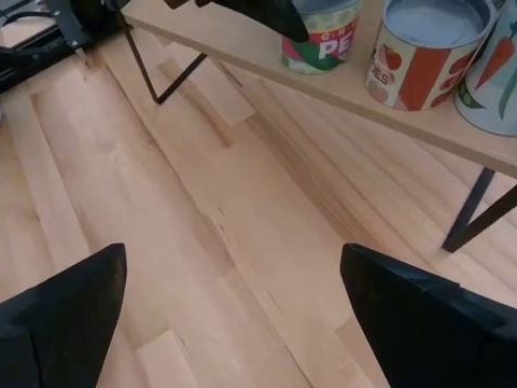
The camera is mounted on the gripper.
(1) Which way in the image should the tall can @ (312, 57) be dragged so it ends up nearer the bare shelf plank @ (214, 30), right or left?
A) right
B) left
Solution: B
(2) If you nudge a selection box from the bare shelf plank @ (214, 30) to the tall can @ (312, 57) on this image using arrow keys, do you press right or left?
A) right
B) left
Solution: A
